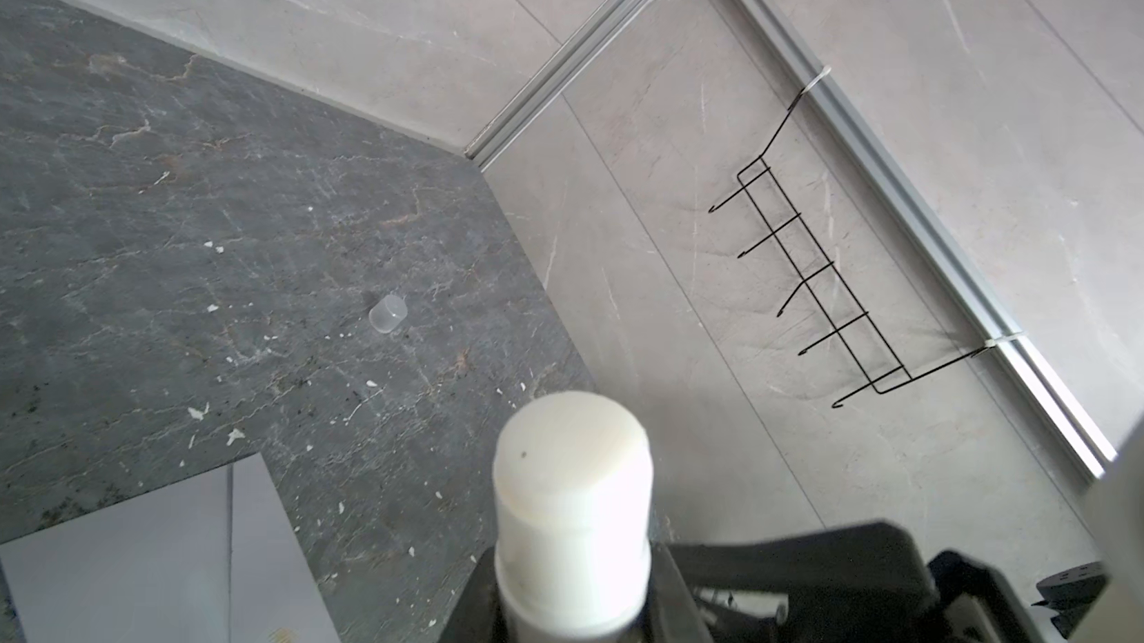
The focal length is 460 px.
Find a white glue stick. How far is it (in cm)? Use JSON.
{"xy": [573, 468], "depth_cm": 6.0}
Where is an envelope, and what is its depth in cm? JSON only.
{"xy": [183, 641], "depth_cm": 22.7}
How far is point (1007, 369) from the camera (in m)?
0.544
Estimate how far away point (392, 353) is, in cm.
43.1
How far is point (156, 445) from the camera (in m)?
0.259
